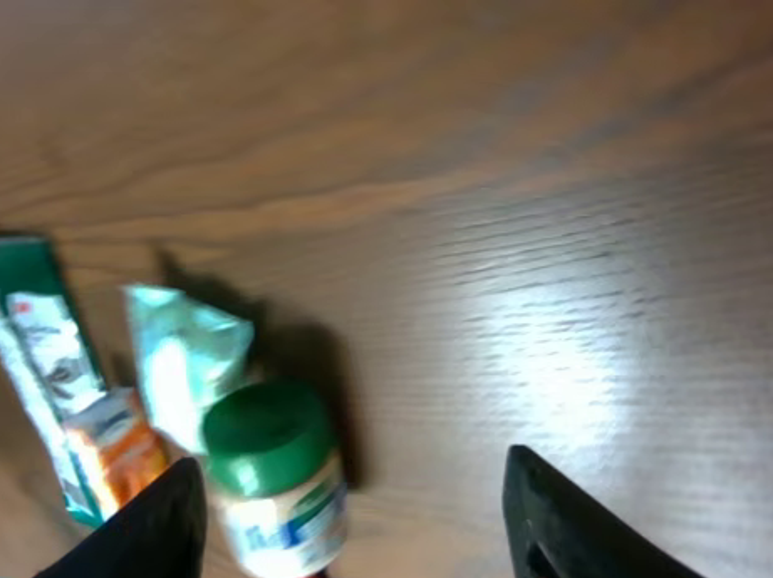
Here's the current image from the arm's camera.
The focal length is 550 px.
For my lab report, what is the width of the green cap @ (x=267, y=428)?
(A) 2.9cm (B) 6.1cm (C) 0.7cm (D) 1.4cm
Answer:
(B)
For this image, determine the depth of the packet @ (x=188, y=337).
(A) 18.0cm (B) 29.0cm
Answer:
(B)
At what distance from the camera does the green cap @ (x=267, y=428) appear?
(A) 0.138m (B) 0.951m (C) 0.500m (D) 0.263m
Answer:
(D)
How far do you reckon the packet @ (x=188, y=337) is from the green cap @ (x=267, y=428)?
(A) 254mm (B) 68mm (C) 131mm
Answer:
(B)
